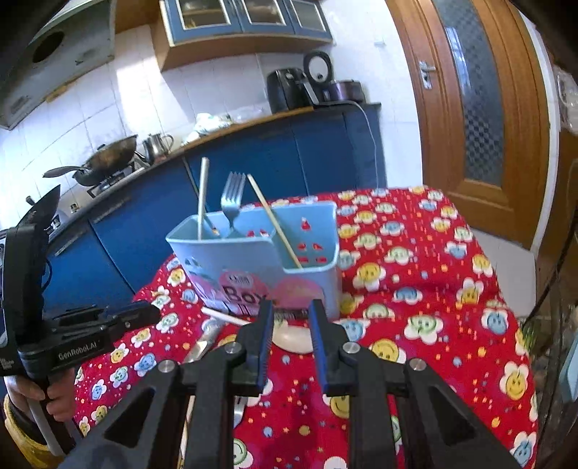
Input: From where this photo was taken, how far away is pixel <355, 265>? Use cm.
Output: about 27.5cm
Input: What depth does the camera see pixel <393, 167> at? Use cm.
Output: about 135.2cm
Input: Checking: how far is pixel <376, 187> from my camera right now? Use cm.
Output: about 139.5cm
